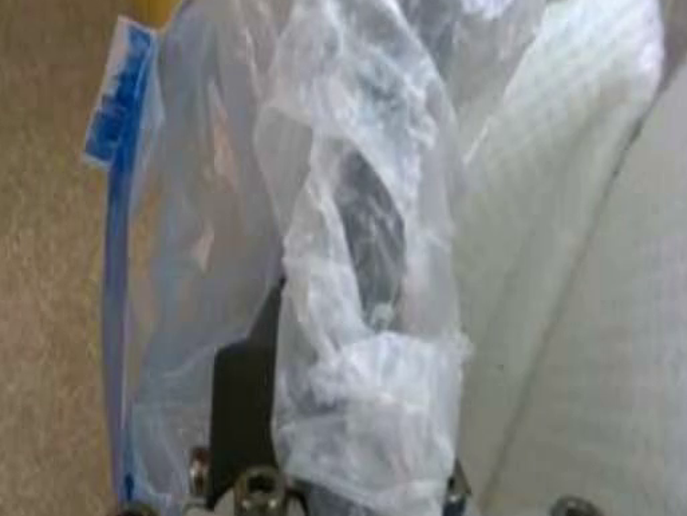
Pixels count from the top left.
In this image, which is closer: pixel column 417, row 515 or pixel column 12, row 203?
Pixel column 417, row 515.
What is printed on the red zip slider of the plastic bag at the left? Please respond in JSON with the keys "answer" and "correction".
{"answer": null, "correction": "The strip and tab along the edge of the bag at the left are blue, not red, and no legible print can be made out on them."}
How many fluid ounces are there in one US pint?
16 US fluid ounces
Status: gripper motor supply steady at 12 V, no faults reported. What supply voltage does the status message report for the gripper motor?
The reported supply voltage is 12 V.
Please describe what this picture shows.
The picture shows a close view of crumpled, translucent plastic wrapping around a dark object, beside a clear bag with a blue edge and a pale textured material, with metal bolt heads along the bottom and a speckled brown surface at the left.
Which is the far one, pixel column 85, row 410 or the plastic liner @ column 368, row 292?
Pixel column 85, row 410.
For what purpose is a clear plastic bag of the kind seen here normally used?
It is normally used to hold and protect items while keeping them visible.
